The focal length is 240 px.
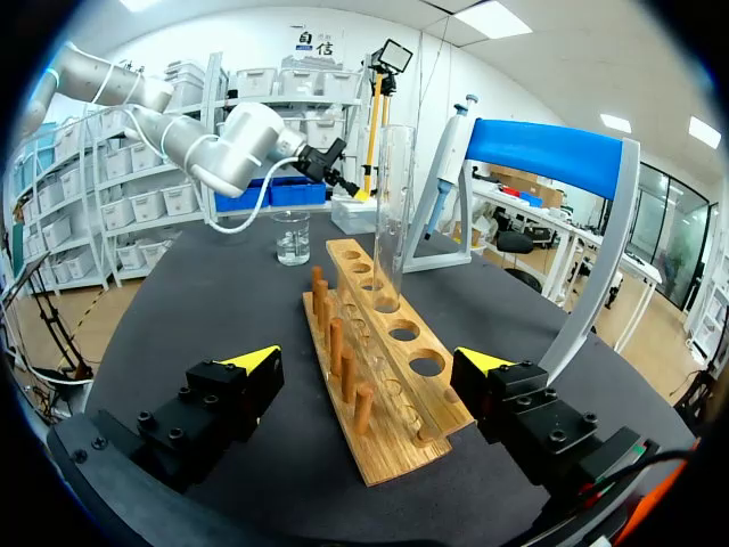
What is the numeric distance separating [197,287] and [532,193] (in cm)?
329.5

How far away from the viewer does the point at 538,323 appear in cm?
28.9

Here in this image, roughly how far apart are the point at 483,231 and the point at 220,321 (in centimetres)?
278.4

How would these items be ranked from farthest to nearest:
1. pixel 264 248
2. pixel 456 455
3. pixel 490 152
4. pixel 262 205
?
1. pixel 262 205
2. pixel 264 248
3. pixel 490 152
4. pixel 456 455

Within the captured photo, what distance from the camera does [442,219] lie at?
2941 millimetres

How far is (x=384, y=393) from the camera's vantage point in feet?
0.595

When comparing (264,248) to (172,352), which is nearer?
(172,352)

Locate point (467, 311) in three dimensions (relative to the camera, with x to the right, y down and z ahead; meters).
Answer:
(0.138, 0.064, 0.315)

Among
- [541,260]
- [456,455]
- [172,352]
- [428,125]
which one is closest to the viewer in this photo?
[456,455]

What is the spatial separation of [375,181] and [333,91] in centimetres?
96.8

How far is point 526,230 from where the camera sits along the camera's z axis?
2698mm

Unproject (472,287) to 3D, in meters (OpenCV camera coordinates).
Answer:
(0.171, 0.035, 0.373)

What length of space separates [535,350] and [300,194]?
169.0 centimetres

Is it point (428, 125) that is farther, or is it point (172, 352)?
point (428, 125)

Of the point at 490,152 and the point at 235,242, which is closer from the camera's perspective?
the point at 490,152

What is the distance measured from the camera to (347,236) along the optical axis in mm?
543

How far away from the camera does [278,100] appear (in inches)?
51.37

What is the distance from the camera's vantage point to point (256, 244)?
475 mm

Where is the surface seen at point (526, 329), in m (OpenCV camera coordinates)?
(0.221, 0.089, 0.277)

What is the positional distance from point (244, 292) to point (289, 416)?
211 millimetres

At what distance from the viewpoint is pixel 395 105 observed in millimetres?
2101

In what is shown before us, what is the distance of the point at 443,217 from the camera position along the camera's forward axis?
2.931m

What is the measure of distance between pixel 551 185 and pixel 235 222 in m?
5.366
